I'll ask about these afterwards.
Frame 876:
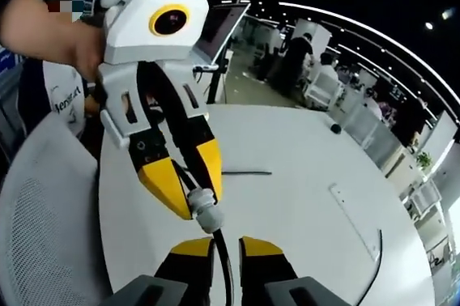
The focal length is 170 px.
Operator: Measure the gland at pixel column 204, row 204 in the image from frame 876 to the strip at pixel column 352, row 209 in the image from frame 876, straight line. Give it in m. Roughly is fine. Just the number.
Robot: 0.52
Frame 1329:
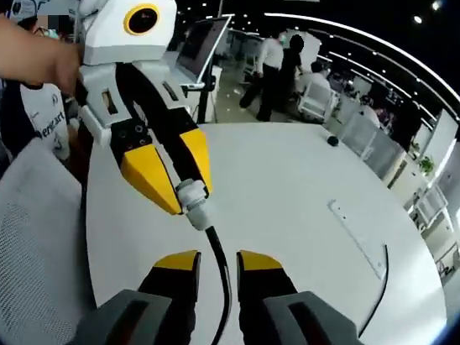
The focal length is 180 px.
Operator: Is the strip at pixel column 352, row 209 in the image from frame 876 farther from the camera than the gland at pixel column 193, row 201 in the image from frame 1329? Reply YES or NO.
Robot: YES
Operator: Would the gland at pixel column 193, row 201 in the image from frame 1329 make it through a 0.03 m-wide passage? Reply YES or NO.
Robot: YES
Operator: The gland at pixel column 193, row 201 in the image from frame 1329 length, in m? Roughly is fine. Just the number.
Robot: 0.04
